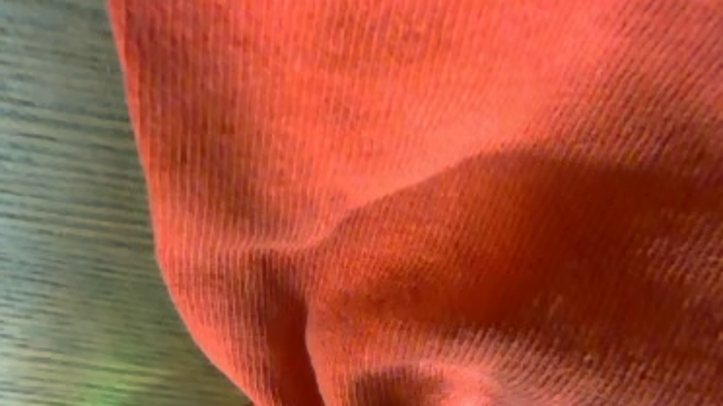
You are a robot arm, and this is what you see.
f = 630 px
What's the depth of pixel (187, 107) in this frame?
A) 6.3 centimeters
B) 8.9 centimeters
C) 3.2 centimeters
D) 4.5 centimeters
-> A
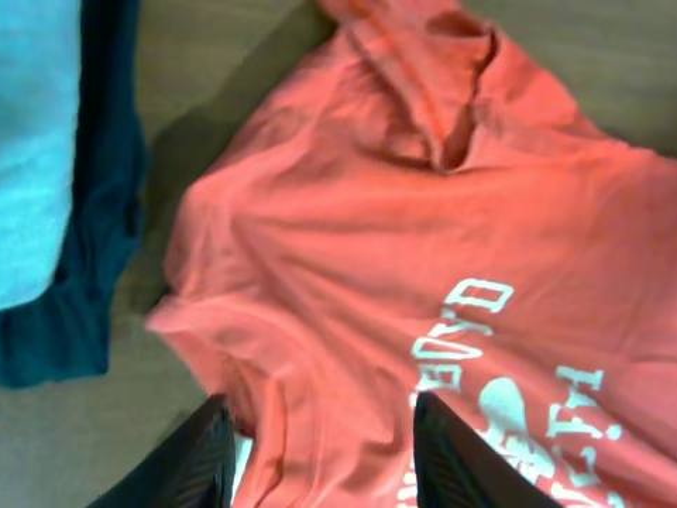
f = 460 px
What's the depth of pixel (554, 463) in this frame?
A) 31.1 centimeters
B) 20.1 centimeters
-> A
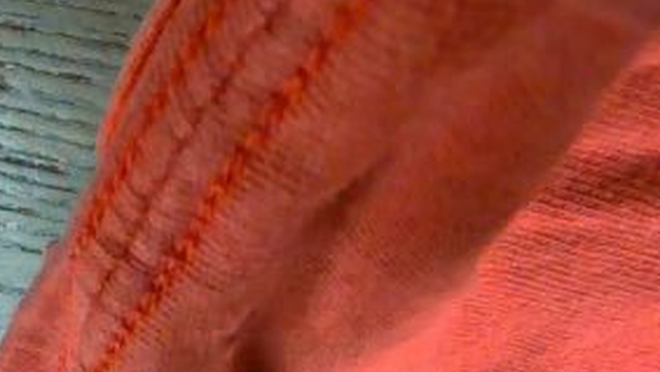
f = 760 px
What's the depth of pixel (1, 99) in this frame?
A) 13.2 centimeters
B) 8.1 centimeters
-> B
